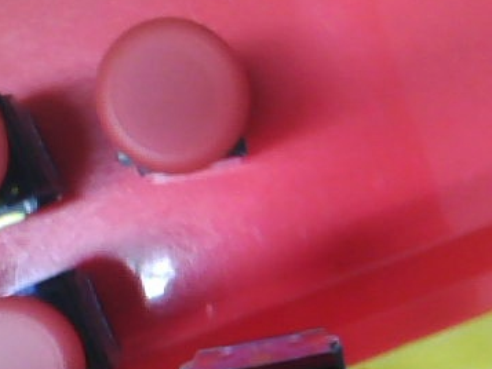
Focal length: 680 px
Question: Is a finger opening of 5 centimetres wide enough for the red button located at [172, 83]?
Answer: Yes.

Question: Would moving the red button left or right bring it to the horizontal centre of the image?
Answer: Right.

Question: Looking at the picture, would you say the red button is left or right of the red plastic tray located at [483, 124]?
Answer: Left.

Question: With respect to the red button, where is the red plastic tray located at [483, 124] in depth from the camera: farther or closer?
Answer: Farther.

